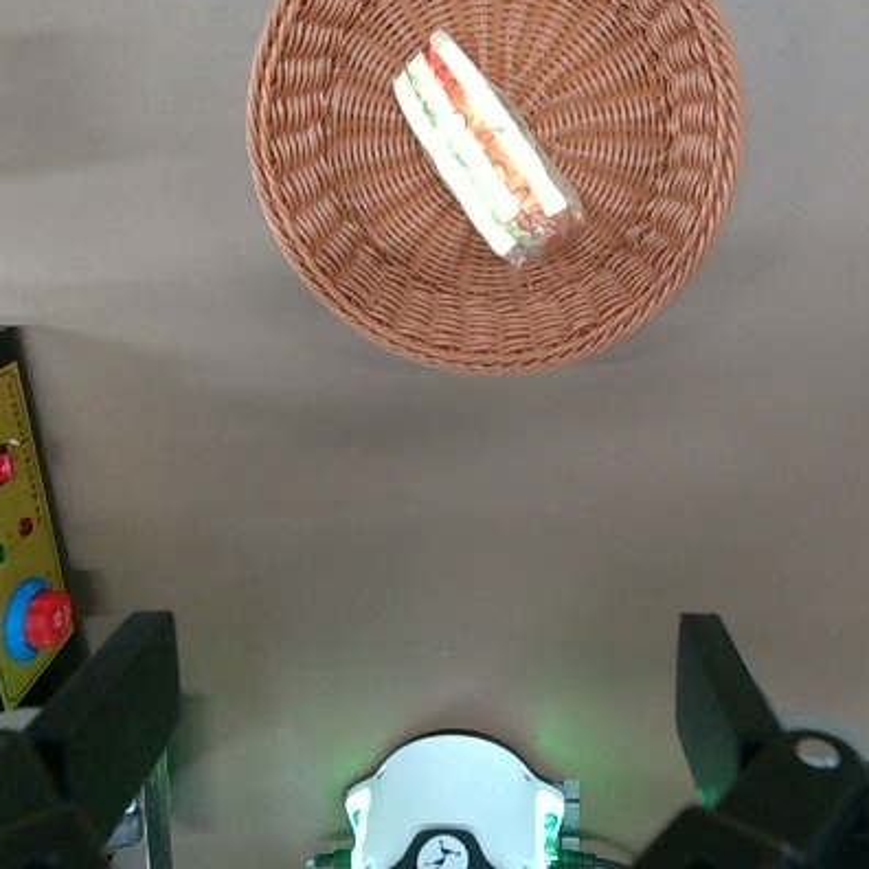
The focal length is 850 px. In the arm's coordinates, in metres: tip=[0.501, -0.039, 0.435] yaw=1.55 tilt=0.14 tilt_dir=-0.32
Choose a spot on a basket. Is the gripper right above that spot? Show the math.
Basket: at (571, 1)
Going straight down, the gripper lands at: (502, 241)
Gap right in the picture: about 0.043 m
Gap up in the picture: about 0.149 m
Picture right, in the arm's axes = (cos(yaw), sin(yaw)) = (cos(1.55), sin(1.55)) = (0.021, 1.000)
Picture up, in the arm's axes = (-sin(yaw), cos(yaw)) = (-1.000, 0.021)
Move = gap right * picture right + gap up * picture up = 0.043 * (0.021, 1.000) + 0.149 * (-1.000, 0.021) = (-0.148, 0.046) m
New position = tip + move = (0.501, -0.039) + (-0.148, 0.046) = (0.353, 0.007) m
Length of the move = sqrt((-0.148)^2 + 0.046^2) = 0.155 m
Lined up (within 0.02 m)? 0.155 >= 0.02, so no
